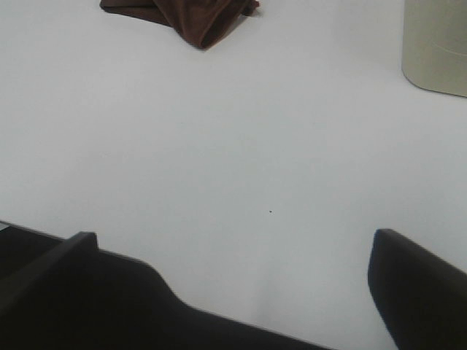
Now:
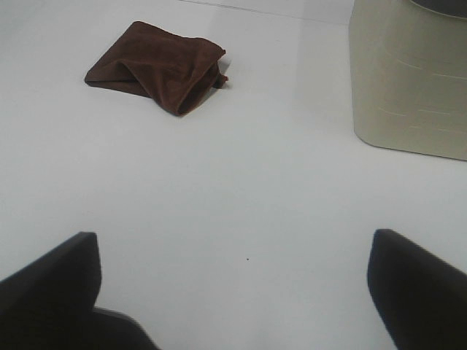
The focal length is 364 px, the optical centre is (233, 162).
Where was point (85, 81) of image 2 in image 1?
[101, 6]
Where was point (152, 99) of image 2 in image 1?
[173, 29]
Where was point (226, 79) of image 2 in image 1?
[257, 4]
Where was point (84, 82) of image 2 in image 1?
[99, 7]
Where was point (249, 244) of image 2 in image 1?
[273, 198]
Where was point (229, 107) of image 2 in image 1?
[259, 40]
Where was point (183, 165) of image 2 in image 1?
[206, 108]
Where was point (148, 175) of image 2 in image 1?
[168, 117]
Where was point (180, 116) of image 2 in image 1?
[204, 49]
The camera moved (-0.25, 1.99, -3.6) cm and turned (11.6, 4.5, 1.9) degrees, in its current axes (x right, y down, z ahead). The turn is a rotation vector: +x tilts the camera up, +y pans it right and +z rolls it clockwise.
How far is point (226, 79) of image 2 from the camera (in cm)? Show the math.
Same point in image 1: (257, 4)
Lens distortion: small
Without the rotation = (257, 4) rotated by (-11.6, -4.5, -1.9) degrees = (224, 86)
Disparity in y = 86 - 79 = 7 px, too small to triangulate
Depth by eye: about 54.6 cm
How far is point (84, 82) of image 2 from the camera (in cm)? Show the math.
Same point in image 1: (99, 7)
Lens distortion: small
Without the rotation = (99, 7) rotated by (-11.6, -4.5, -1.9) degrees = (71, 89)
Disparity in x = 71 - 84 = -13 px
Pixels from centre = 71 - 233 = -162 px
Depth = (focal length * move right - pixels from centre * move ahead) / disparity = (364 * (-0.25) - (-162) * (-3.6)) / (-13) = (-91 - 583.2) / (-13) = -674.2 / (-13) = 51.9 cm
